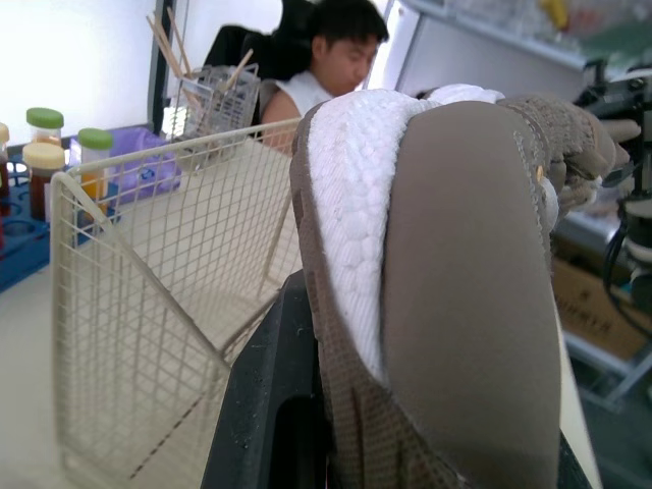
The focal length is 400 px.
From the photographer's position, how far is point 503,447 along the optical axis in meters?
0.06

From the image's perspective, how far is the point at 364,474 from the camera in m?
0.06

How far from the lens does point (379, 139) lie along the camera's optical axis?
0.234 ft

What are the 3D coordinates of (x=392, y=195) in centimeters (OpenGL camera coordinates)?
(1.0, 0.8, -6.5)

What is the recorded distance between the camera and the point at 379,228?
6.2 centimetres

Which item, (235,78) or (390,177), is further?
(235,78)

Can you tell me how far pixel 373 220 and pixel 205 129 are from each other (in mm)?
648

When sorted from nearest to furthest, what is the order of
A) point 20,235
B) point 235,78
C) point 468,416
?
point 468,416
point 20,235
point 235,78

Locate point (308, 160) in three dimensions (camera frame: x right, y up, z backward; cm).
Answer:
(-0.3, 1.4, -6.8)

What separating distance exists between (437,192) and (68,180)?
0.471 feet

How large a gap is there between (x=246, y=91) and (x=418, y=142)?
2.279 ft

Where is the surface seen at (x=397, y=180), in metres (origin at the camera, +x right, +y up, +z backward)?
(0.011, 0.011, -0.067)

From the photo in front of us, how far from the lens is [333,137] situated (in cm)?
7.0

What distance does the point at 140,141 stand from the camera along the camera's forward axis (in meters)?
0.54

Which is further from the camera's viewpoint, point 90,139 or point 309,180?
point 90,139

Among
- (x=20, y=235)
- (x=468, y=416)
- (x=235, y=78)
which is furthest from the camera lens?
(x=235, y=78)

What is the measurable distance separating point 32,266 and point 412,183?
446 millimetres

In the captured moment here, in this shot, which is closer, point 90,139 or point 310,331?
point 310,331

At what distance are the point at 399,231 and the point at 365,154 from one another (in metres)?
0.02

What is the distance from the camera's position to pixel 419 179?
6.5cm

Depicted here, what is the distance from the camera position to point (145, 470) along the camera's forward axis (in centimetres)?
27.1

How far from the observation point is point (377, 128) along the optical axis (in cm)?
7.3
